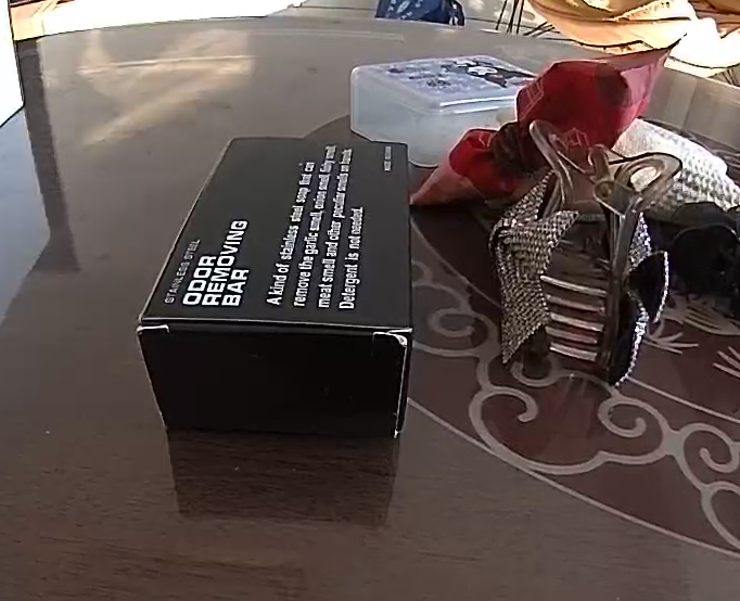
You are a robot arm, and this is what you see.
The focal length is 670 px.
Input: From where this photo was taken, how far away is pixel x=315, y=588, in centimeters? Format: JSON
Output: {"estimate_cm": 12.5}
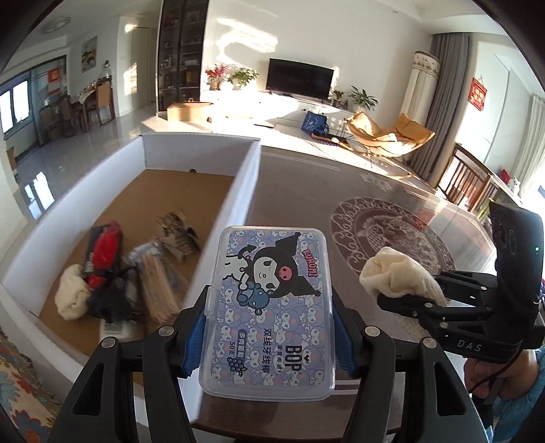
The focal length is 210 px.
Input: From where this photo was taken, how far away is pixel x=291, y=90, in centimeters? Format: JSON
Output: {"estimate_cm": 236.9}
